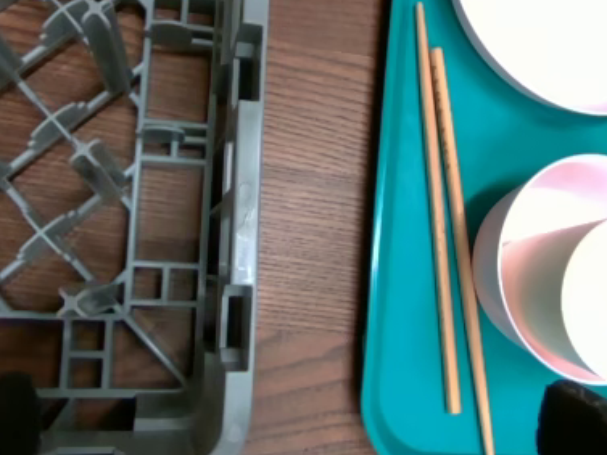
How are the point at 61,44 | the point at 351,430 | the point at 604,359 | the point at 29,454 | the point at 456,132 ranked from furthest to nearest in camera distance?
the point at 456,132, the point at 351,430, the point at 61,44, the point at 604,359, the point at 29,454

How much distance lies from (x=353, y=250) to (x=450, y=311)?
6.6 centimetres

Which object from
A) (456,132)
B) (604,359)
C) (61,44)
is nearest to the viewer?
(604,359)

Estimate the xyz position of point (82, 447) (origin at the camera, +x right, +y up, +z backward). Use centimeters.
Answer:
(-7.8, -7.8, -18.4)

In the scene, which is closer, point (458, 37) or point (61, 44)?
point (61, 44)

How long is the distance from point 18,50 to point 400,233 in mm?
228

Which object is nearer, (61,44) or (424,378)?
(61,44)

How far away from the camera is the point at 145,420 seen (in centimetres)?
21.0

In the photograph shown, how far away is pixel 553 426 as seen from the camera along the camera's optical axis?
0.093 metres

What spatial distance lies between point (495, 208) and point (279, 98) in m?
0.135

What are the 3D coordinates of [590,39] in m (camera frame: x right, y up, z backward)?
(0.185, 0.122, -0.336)

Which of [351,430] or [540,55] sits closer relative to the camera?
[351,430]

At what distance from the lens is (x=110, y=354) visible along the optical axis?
0.815 feet

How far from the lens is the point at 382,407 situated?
290mm

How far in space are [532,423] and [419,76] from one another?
217 millimetres

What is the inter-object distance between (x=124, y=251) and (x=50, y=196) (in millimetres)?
46

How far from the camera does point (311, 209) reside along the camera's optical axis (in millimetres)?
295

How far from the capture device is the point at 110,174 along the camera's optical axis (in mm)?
220

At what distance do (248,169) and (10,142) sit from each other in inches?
5.92

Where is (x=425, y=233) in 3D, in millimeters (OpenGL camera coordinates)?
(71, -4, -306)

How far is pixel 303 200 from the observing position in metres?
0.294

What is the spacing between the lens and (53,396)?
240 millimetres

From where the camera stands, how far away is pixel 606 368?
0.226 meters
